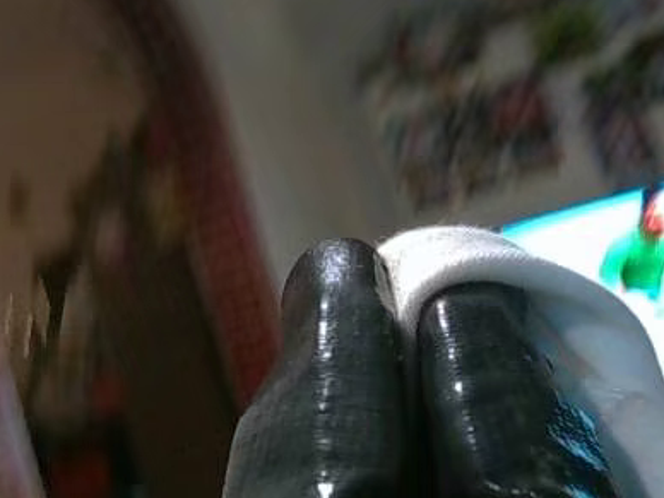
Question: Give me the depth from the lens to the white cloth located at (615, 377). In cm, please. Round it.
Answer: It's roughly 9 centimeters from the lens.

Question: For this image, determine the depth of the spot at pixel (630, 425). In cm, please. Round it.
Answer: It's 8 centimeters away.

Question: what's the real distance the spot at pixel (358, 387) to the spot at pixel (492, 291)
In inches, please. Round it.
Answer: roughly 1 inch

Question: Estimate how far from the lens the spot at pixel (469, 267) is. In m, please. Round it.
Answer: Somewhere near 0.08 meters.

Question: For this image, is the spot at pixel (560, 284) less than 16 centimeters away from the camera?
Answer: Yes.

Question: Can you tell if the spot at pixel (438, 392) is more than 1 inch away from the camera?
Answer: Yes.

